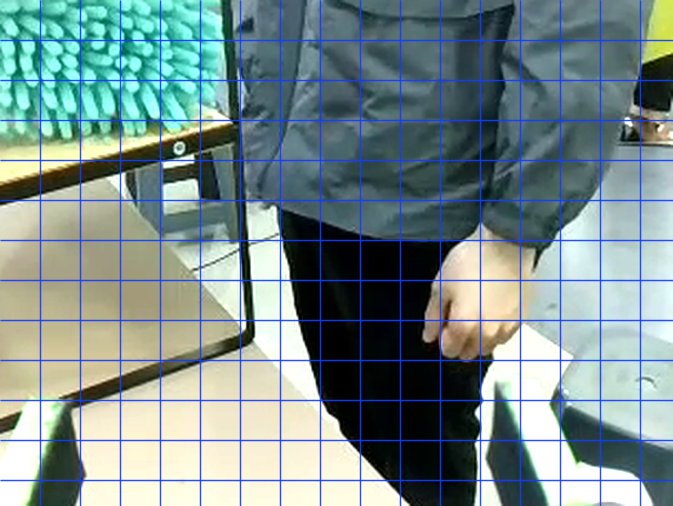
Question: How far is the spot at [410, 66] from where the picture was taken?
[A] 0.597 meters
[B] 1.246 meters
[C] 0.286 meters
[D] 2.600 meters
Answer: A

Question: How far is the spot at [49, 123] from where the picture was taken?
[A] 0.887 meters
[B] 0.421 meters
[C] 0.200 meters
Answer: B

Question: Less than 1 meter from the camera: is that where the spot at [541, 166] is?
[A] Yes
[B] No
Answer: A

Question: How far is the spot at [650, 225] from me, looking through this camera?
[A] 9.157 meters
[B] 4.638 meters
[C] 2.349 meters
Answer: C

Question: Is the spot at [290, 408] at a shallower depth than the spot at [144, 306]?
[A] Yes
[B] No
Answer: A

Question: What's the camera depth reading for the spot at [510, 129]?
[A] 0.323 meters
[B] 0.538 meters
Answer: B

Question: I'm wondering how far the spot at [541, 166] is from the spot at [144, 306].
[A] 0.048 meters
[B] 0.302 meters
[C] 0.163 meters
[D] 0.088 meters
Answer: B

